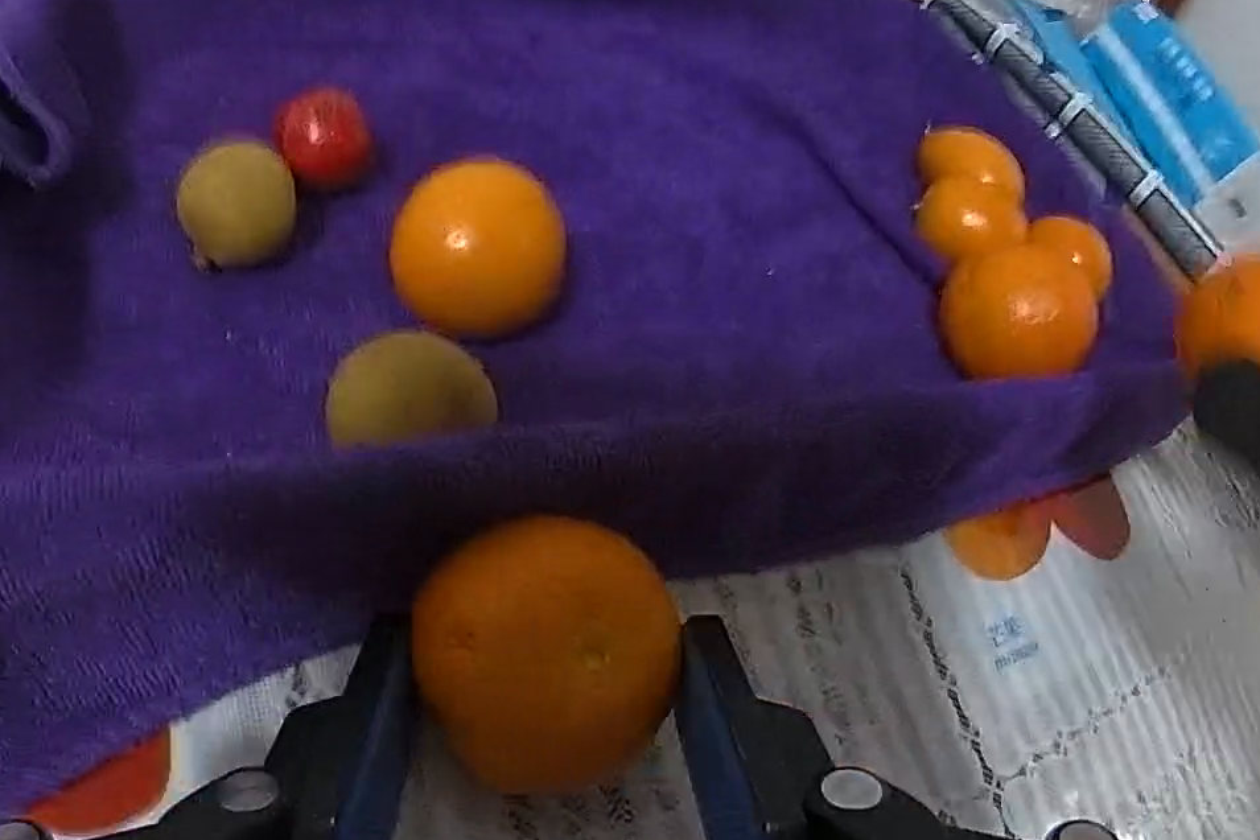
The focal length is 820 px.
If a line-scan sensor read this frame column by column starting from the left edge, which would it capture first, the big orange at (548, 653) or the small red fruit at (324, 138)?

The small red fruit.

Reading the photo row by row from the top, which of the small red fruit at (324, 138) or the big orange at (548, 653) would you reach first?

The small red fruit.

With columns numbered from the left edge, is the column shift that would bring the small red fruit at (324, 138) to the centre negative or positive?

Positive.

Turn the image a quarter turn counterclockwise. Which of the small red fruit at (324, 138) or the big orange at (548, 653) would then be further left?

The small red fruit.

